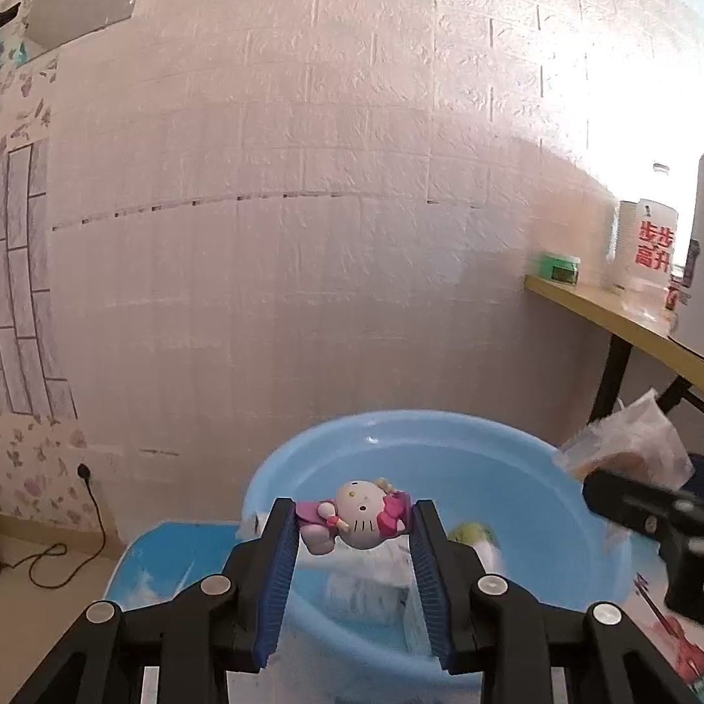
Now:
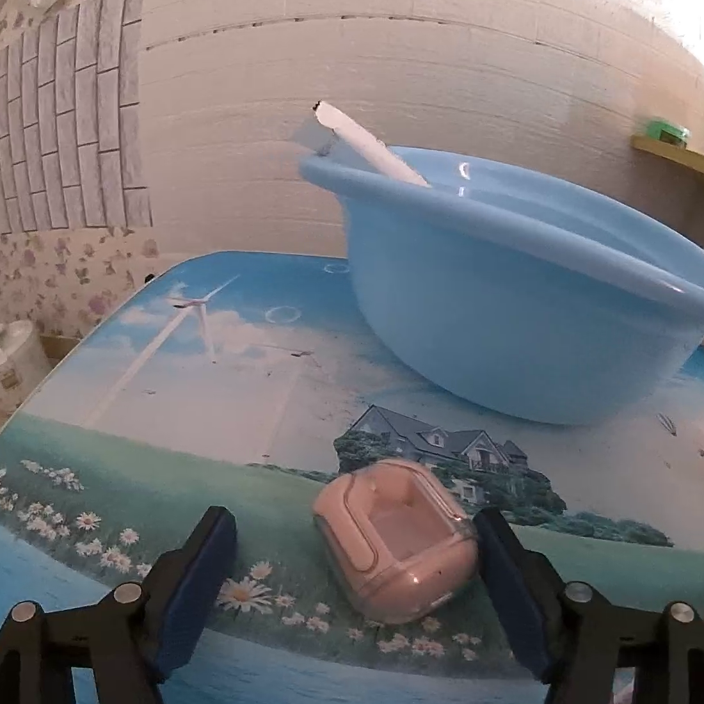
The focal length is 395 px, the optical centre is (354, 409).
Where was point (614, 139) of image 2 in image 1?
[507, 284]
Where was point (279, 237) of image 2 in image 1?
[200, 430]
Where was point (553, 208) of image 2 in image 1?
[455, 447]
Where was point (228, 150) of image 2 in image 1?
[141, 347]
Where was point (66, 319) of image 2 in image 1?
[3, 496]
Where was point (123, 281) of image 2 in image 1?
[56, 468]
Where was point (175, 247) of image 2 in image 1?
[101, 439]
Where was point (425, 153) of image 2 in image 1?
[336, 427]
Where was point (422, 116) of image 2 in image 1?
[322, 301]
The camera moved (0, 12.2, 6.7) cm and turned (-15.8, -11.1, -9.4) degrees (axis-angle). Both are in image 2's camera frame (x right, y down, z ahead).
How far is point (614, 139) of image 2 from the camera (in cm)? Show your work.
Same point in image 1: (507, 284)
Lens distortion: too large to triangulate
Depth by eye ≈ 42.2 cm
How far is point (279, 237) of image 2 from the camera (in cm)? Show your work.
Same point in image 1: (200, 430)
Lens distortion: too large to triangulate
Depth by eye ≈ 68.7 cm
